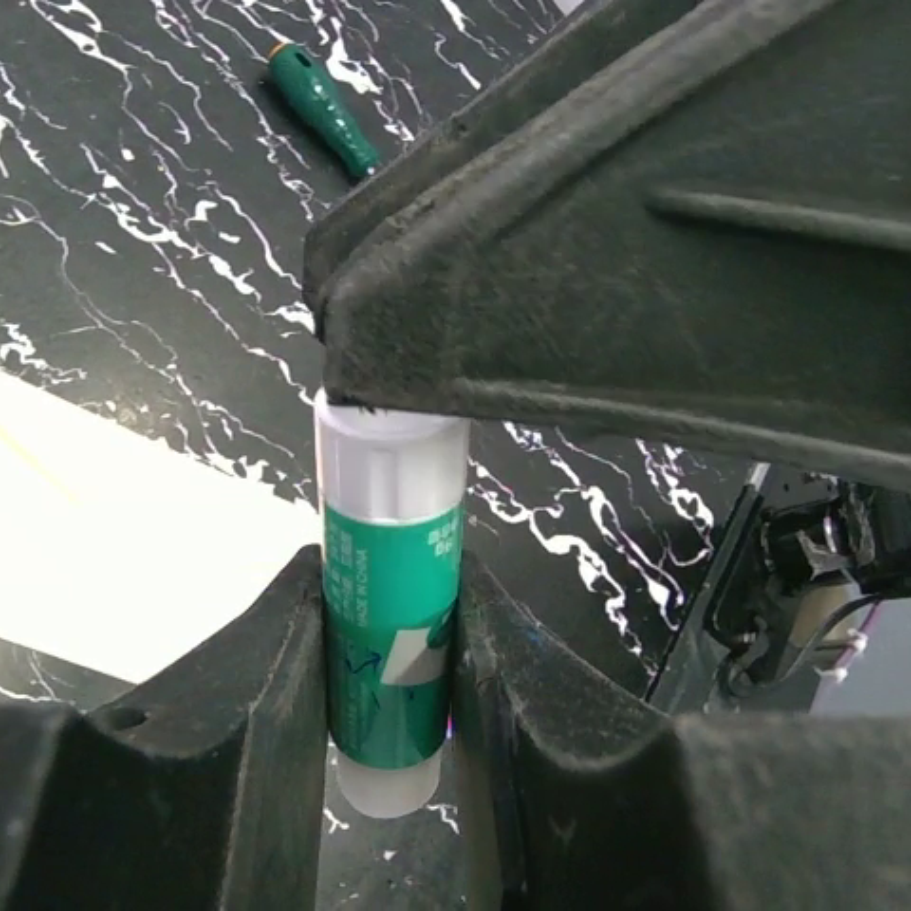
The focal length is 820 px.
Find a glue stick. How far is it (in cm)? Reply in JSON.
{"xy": [390, 522], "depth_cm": 10.0}
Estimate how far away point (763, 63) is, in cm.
7.3
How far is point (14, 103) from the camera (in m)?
0.417
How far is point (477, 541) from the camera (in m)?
0.488
